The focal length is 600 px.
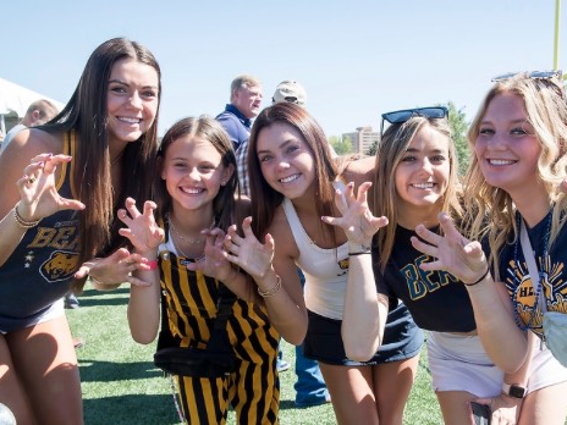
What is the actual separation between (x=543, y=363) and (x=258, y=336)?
1.34 m

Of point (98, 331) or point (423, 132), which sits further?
point (98, 331)

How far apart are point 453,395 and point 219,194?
1463mm

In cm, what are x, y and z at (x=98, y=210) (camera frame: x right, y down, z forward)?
(-77, -1, 257)

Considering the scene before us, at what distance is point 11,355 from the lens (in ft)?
9.52

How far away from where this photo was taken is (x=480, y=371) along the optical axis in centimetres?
278

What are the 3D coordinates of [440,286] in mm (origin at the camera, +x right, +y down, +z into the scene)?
(727, 342, 2760)

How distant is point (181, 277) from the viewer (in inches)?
112

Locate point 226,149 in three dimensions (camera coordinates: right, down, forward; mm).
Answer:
(-277, -309, 2977)

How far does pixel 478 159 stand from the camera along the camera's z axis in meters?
2.38

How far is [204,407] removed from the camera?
2.77 metres

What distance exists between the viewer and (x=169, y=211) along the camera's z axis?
299 cm

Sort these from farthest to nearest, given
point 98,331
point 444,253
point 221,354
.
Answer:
1. point 98,331
2. point 221,354
3. point 444,253

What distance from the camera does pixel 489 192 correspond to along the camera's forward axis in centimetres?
258

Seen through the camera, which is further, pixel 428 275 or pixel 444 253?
pixel 428 275

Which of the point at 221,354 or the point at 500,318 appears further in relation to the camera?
the point at 221,354

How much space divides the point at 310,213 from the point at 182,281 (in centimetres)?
71

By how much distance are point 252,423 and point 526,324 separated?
1.37 m

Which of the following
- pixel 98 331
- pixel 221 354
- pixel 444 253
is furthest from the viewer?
pixel 98 331

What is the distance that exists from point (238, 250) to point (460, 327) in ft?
3.61

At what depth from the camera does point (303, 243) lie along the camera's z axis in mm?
2919

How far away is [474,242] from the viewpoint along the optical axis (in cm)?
222

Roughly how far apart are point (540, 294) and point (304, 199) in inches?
48.0
